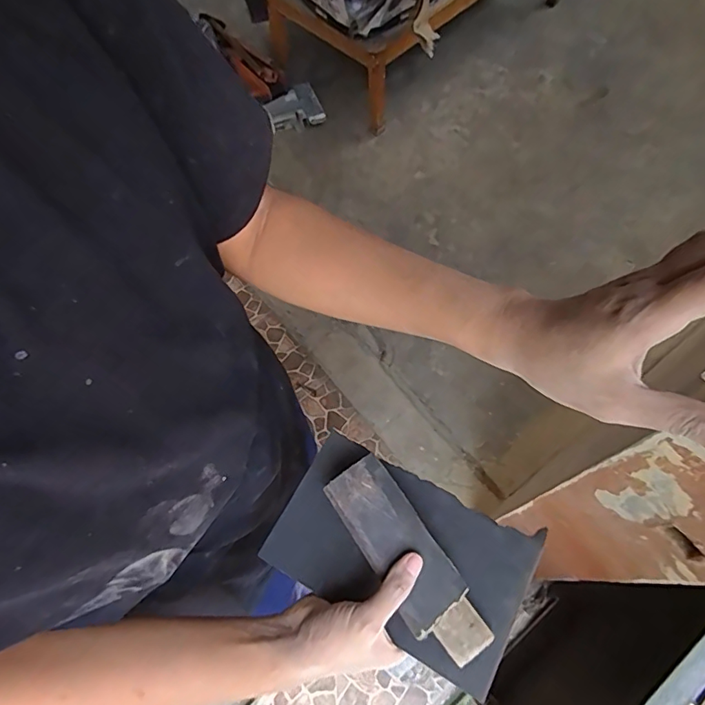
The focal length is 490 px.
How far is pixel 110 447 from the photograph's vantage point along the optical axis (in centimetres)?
27.2

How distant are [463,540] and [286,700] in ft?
3.395

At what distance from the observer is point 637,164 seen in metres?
1.805

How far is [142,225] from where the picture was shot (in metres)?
0.266

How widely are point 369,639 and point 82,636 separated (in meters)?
0.219

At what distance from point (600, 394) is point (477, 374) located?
1.184 meters

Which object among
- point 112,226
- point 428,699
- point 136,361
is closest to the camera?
point 112,226

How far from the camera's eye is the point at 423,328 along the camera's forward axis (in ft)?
1.142

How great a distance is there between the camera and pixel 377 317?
0.378 meters

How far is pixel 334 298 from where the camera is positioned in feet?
1.268

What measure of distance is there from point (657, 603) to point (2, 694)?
105.5cm

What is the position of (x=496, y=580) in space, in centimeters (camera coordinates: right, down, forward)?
(12.7, 20.1, 42.8)

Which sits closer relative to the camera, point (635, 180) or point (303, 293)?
point (303, 293)

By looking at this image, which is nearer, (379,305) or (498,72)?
(379,305)

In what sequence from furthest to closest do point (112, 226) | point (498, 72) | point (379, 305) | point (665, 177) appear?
point (498, 72)
point (665, 177)
point (379, 305)
point (112, 226)

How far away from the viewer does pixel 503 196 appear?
5.694 ft

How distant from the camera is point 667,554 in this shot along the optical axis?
456mm

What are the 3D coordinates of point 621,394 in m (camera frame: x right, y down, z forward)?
(0.149, 0.023, 0.270)

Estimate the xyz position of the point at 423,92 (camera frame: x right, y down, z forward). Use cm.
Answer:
(27.9, -101.6, 189.7)

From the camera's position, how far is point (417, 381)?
1.434 m

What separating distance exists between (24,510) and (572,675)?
3.522ft

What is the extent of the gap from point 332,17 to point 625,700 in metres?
1.905

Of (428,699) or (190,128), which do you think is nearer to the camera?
(190,128)
